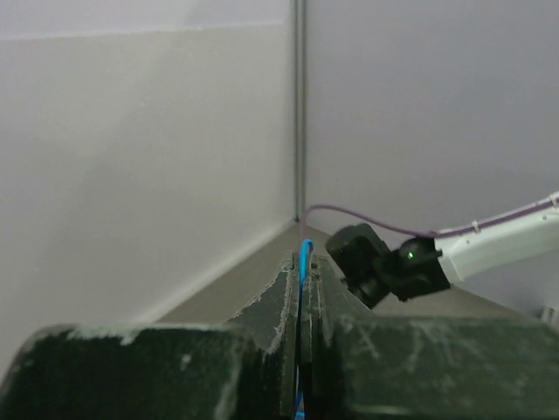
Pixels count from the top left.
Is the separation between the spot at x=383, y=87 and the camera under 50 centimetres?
No.

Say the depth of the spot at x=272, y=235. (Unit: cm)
I'd estimate 113.5 centimetres.

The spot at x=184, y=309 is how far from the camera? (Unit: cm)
About 89.2 centimetres.

